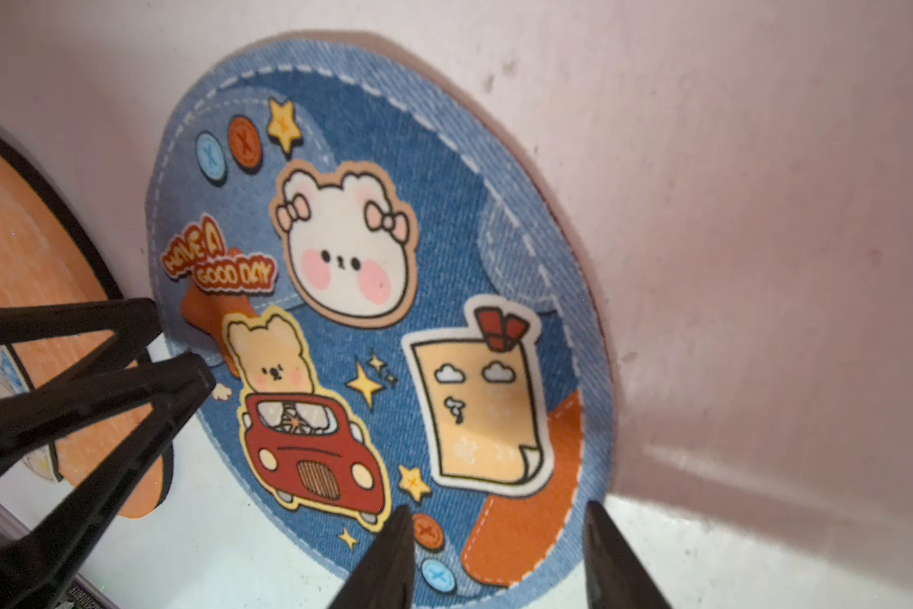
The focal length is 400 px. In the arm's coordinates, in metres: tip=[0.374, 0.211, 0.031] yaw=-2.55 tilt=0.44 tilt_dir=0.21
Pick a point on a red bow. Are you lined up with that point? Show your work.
Red bow: pixel (503, 330)
Spot straight below the gripper: (536, 471)
Gap right in the picture ≈ -0.009 m
Gap up in the picture ≈ 0.039 m
Picture right, in the arm's axes = (cos(yaw), sin(yaw)) = (cos(-2.55), sin(-2.55)) = (-0.830, -0.558)
Picture up, in the arm's axes = (-sin(yaw), cos(yaw)) = (0.558, -0.830)
Move = gap right * picture right + gap up * picture up = -0.009 * (-0.830, -0.558) + 0.039 * (0.558, -0.830) = (0.029, -0.027) m
New position = tip + move = (0.374, 0.211) + (0.029, -0.027) = (0.403, 0.184) m
Length of the move = sqrt(0.029^2 + (-0.027)^2) = 0.040 m
Lined up (within 0.02 m)? 0.040 >= 0.02, so no
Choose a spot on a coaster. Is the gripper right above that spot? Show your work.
Coaster: pixel (368, 280)
Spot straight below the gripper: (536, 471)
Gap right in the picture ≈ -0.052 m
Gap up in the picture ≈ 0.047 m
Picture right, in the arm's axes = (cos(yaw), sin(yaw)) = (cos(-2.55), sin(-2.55)) = (-0.830, -0.558)
Picture up, in the arm's axes = (-sin(yaw), cos(yaw)) = (0.558, -0.830)
Move = gap right * picture right + gap up * picture up = -0.052 * (-0.830, -0.558) + 0.047 * (0.558, -0.830) = (0.069, -0.010) m
New position = tip + move = (0.374, 0.211) + (0.069, -0.010) = (0.443, 0.201) m
Length of the move = sqrt(0.069^2 + (-0.010)^2) = 0.070 m
Lined up (within 0.02 m)? 0.070 >= 0.02, so no
